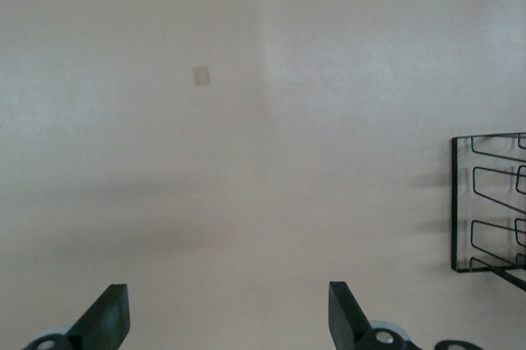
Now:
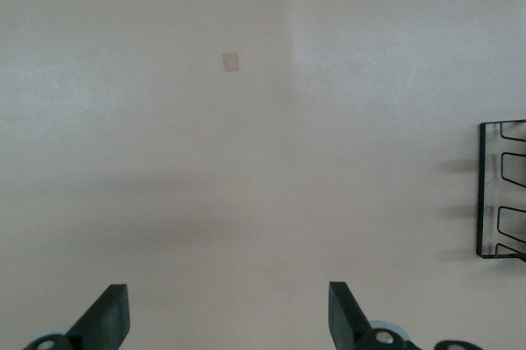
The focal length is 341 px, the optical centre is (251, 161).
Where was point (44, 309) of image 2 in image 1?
[0, 340]
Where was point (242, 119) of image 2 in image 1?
[214, 134]
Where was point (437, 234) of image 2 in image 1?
[412, 249]
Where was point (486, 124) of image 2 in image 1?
[457, 139]
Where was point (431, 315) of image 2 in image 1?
[409, 331]
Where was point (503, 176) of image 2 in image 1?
[475, 190]
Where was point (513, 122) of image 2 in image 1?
[483, 137]
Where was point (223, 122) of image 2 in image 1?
[194, 138]
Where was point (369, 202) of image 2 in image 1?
[345, 218]
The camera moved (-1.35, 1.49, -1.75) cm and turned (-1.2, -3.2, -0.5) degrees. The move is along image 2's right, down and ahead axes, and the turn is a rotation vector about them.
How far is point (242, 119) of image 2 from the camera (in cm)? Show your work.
Match in image 1: (214, 134)
Lens distortion: small
Corrected for the turn = (214, 134) rotated by (1.2, 3.2, 0.5) degrees = (233, 127)
Shift in x = 233 − 242 = -9 px, too small to triangulate
Depth ≈ 55.8 cm
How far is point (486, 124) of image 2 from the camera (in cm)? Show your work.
Match in image 1: (457, 139)
Lens distortion: small
Corrected for the turn = (457, 139) rotated by (1.2, 3.2, 0.5) degrees = (485, 133)
Shift in y = 133 − 124 = 9 px, too small to triangulate
Depth ≈ 54.0 cm
